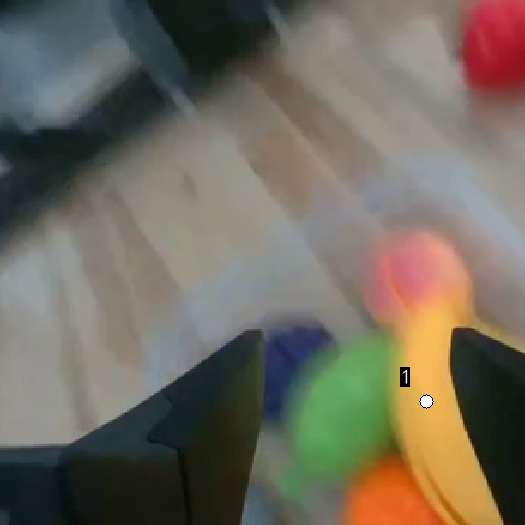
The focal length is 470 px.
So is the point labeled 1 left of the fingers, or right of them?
Right

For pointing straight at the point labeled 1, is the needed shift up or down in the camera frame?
Down

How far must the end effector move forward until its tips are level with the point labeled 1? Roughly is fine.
2 inches

